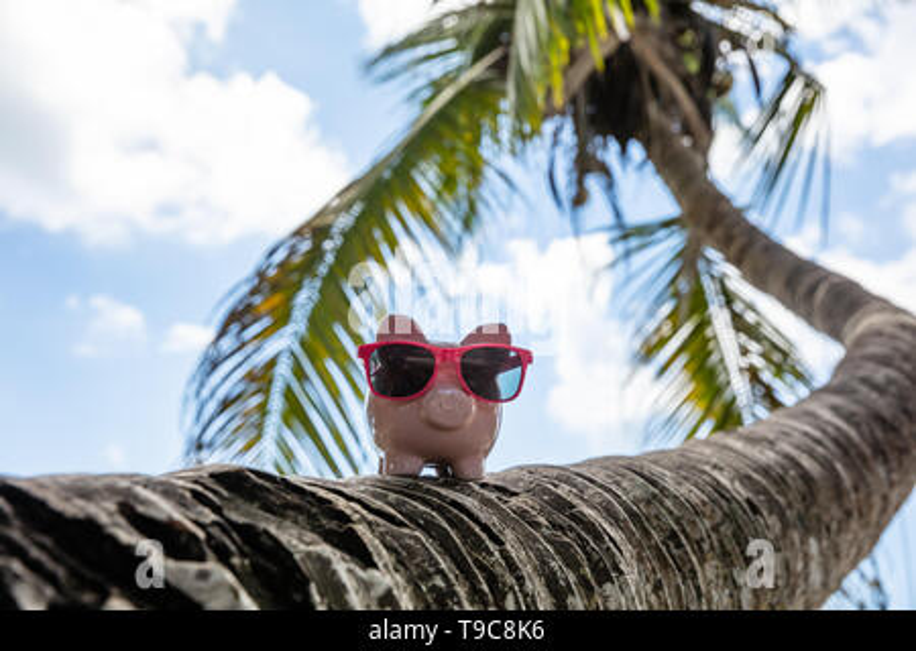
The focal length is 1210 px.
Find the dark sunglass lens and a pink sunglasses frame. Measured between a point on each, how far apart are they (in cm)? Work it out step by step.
Dark sunglass lens: pixel (399, 369), depth ~ 100.0 cm
Pink sunglasses frame: pixel (440, 361), depth ~ 100.1 cm
Gap across the image ~ 3.4 cm
Depth gap = 100.1 - 100.0 = 0.1 cm
Total distance = sqrt(gap across the image**2 + depth gap**2) = sqrt(3.4**2 + 0.1**2) = 3.4 cm
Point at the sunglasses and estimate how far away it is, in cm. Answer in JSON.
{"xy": [428, 361], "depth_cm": 99.8}
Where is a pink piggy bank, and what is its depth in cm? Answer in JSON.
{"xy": [438, 395], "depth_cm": 99.8}
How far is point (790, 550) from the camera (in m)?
1.239
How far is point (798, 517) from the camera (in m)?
1.258
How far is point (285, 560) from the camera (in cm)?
74.5
